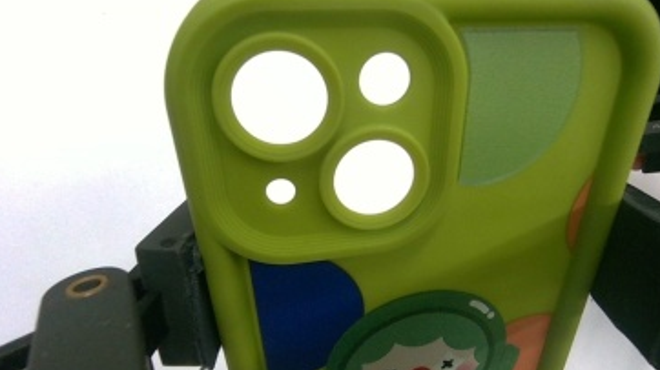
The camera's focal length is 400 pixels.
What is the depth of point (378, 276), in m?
0.067
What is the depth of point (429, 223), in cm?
6.1
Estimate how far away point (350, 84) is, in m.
0.052
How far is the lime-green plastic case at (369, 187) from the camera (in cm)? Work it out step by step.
Physical size ≈ 7.0 cm
Edges: (186, 187), (622, 187)
Size in the image = 622 − 186 = 436 px
Depth = focal length × physical size / size in the image = 400 × 7.0 / 436 = 6.4 cm
